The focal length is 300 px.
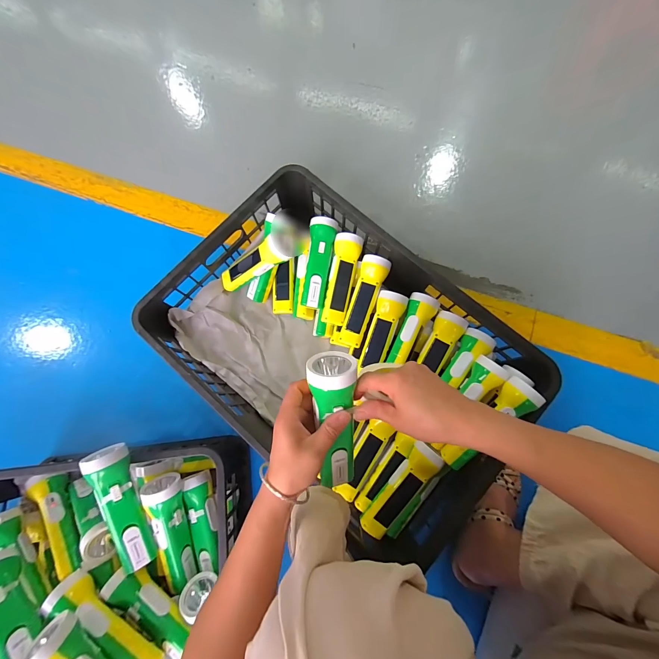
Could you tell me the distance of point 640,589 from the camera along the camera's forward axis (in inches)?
11.03

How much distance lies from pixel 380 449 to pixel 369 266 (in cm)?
32.5

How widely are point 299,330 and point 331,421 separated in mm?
325

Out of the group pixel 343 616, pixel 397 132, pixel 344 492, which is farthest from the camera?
pixel 397 132

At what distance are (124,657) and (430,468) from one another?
467 mm

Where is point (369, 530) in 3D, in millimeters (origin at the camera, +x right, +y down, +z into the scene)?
(64, 317, 475)

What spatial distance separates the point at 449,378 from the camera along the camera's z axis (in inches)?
19.82

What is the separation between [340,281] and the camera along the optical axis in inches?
21.58

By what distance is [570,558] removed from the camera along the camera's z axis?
36.0 centimetres

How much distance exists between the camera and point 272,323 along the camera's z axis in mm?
627

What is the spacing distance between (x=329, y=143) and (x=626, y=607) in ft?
3.01

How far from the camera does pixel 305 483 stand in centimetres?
29.3

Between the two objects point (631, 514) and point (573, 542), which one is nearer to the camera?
point (631, 514)

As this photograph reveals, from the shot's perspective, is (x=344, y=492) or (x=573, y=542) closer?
(x=573, y=542)

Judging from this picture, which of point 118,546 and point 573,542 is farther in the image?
point 118,546

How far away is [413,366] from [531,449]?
114 mm

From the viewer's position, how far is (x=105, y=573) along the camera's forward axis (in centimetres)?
45.3

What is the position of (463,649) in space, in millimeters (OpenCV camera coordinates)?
(99, 235, 221)

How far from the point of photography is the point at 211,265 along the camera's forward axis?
1.852 feet

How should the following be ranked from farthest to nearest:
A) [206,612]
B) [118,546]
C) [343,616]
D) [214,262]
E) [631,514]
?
[214,262] → [118,546] → [206,612] → [631,514] → [343,616]

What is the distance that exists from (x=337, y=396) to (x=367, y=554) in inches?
11.05

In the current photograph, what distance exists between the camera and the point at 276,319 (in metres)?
0.63

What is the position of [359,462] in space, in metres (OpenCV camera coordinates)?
(0.052, 0.233, 0.525)
